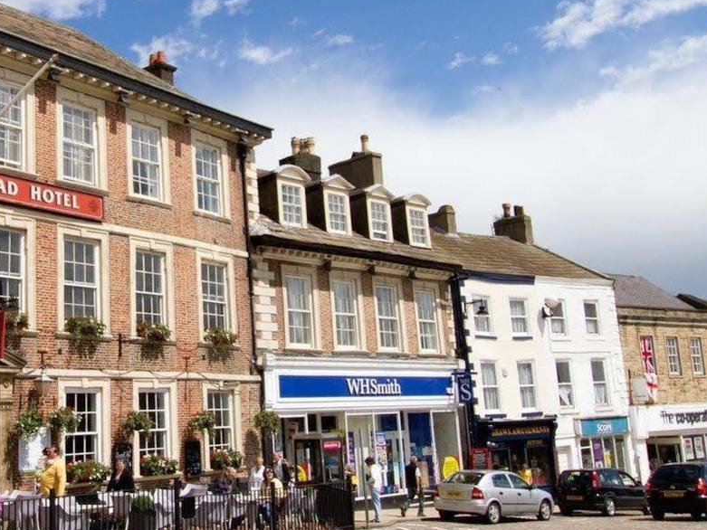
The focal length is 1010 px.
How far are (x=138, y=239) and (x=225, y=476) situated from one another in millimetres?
5720

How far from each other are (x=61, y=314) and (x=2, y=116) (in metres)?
4.44

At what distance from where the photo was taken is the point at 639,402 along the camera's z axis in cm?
4110

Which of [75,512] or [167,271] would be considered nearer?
[75,512]

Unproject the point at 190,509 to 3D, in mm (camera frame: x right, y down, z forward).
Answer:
(-2508, 3718, 15417)

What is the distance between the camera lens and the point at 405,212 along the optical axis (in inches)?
1331

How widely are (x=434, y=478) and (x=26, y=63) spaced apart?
18496 mm

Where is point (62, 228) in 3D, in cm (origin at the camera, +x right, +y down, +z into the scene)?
(-619, -77, 2089)

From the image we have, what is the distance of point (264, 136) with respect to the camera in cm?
2718

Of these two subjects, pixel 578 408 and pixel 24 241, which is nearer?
pixel 24 241

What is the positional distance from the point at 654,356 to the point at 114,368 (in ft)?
90.5

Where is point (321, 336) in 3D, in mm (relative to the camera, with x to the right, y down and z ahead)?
(-963, 1987, 28531)

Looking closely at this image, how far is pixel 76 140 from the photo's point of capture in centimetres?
2188

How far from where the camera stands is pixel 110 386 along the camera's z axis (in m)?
21.4

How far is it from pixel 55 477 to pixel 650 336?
3189 centimetres

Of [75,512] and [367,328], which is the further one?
[367,328]

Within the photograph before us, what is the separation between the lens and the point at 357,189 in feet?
107

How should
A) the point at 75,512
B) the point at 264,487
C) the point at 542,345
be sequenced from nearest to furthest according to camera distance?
the point at 75,512, the point at 264,487, the point at 542,345

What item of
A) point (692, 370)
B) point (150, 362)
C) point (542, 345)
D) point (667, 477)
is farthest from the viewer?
point (692, 370)

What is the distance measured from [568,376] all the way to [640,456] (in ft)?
16.3

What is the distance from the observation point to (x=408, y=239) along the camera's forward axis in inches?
1325

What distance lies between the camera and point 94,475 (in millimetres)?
20164

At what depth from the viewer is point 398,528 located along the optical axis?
2404 centimetres
